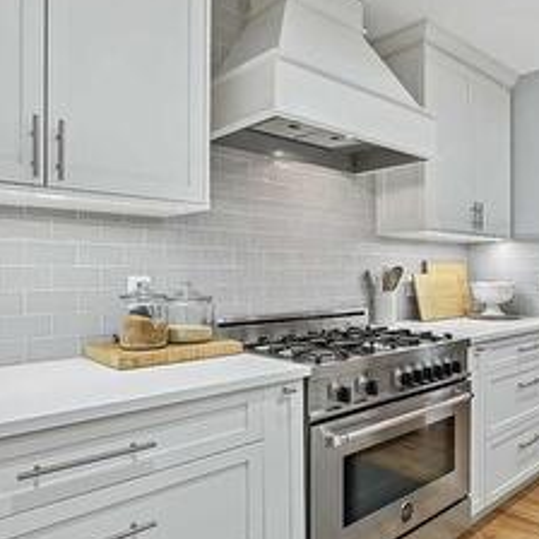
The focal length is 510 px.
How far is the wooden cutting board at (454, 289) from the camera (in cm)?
313.6
